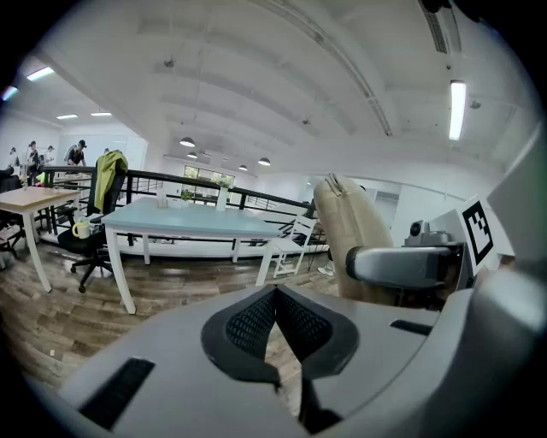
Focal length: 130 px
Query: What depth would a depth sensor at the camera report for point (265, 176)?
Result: 614 cm
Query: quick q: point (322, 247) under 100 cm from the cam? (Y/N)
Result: N
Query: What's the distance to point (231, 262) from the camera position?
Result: 172 cm
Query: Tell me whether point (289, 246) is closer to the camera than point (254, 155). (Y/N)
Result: Y
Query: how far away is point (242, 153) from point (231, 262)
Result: 545 cm
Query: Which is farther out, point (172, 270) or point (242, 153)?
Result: point (242, 153)
